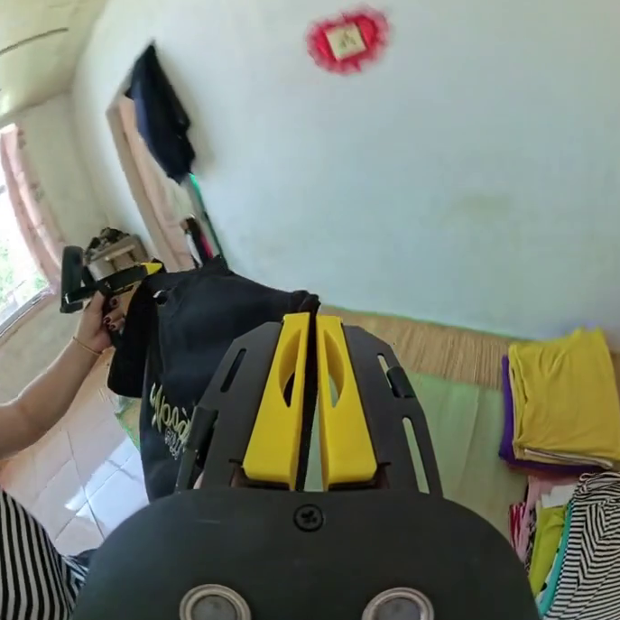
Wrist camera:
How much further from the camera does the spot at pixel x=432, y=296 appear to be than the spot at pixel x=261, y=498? 38.8 in
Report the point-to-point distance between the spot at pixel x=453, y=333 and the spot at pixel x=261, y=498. 42.4 in
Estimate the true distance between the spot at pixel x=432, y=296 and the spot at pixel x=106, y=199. 123.6 in
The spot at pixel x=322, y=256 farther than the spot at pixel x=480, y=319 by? 12.5 in
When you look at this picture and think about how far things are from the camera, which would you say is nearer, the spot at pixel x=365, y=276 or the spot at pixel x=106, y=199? the spot at pixel x=365, y=276
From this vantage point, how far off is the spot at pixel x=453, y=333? 37.0 in
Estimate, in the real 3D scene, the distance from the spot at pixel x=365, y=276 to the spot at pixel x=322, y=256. 9.3 in
